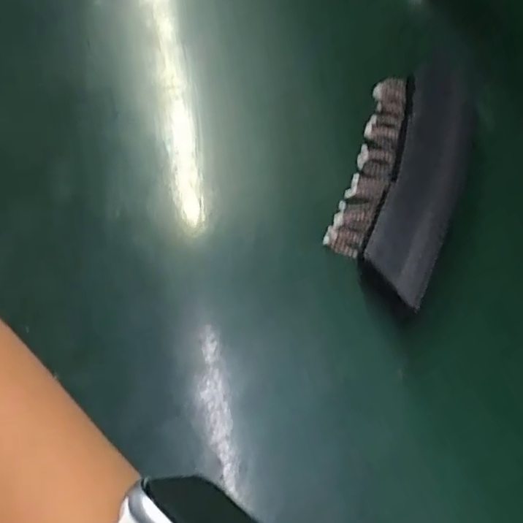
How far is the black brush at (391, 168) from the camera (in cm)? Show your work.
Edge pixels: (446, 59), (372, 280)
Physical size parallel to the image plane ≈ 12.4 cm
Apparent size = √((446 - 372)² + (280 - 59)²) = 233 px
Focal length ≈ 560 px
Distance = focal length · physical size / apparent size = 560 · 12.4 / 233 = 29.8 cm
